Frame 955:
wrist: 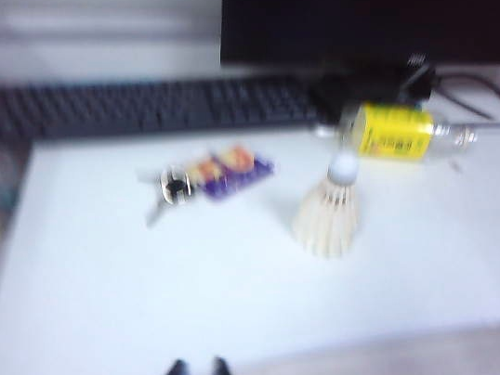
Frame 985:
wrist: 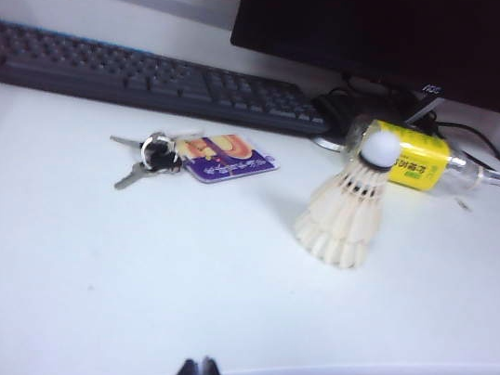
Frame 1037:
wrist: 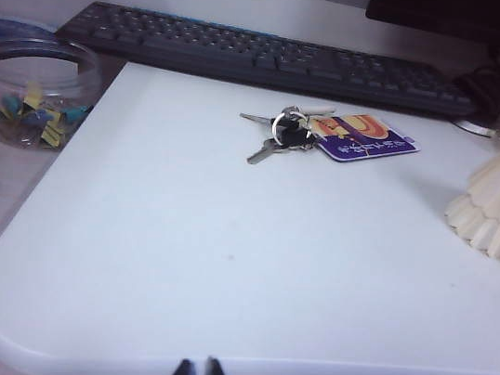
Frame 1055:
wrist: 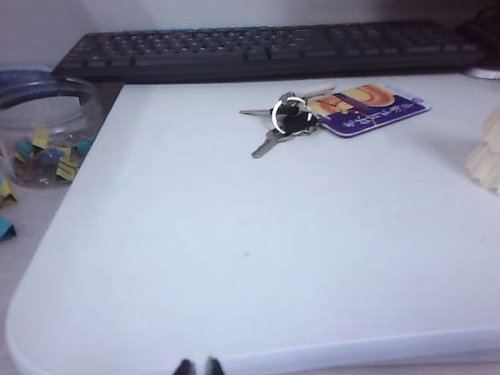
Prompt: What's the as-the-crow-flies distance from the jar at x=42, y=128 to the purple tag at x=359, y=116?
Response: approximately 28 centimetres

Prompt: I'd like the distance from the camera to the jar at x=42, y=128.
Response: approximately 37 centimetres

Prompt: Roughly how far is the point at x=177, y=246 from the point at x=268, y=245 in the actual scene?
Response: approximately 5 centimetres

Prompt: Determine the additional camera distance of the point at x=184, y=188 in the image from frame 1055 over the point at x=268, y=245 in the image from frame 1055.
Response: approximately 5 centimetres

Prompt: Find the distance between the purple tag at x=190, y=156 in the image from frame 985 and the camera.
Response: approximately 41 centimetres

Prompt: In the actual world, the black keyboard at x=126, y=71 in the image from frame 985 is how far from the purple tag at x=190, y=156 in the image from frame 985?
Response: approximately 15 centimetres

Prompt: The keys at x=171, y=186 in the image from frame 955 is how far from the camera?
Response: approximately 47 centimetres

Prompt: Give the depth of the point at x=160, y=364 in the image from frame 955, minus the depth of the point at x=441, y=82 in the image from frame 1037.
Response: -17 centimetres

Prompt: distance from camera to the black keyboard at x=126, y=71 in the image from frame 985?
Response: approximately 48 centimetres

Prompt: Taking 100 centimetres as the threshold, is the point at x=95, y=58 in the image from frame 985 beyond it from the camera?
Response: no

